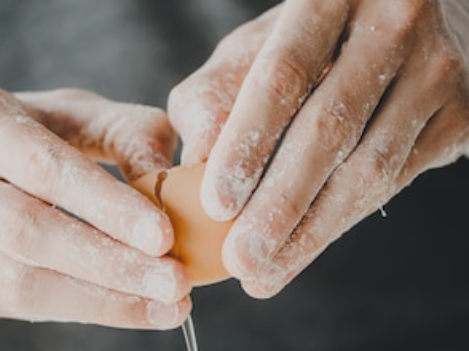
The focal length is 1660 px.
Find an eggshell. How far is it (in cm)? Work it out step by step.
Location: (189, 220)
Edge pixels: (165, 171), (217, 281)
Size in pixels = sqrt((217 - 165)^2 + (281 - 171)^2) = 122 px
Real size ≈ 4.2 cm
Distance = focal length * real size / size in pixels = 1660 * 4.2 / 122 = 57.1 cm
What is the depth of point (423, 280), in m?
0.791
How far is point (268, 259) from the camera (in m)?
0.559
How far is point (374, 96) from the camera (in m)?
0.575
